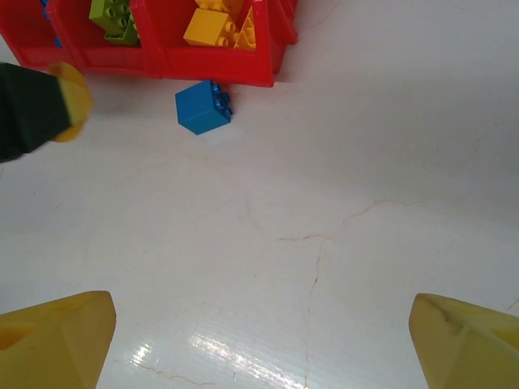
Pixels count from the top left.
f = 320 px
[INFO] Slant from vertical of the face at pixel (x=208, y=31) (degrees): 87
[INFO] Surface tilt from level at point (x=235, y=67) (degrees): 43
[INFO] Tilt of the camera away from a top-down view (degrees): 25
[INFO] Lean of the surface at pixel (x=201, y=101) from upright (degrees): 89
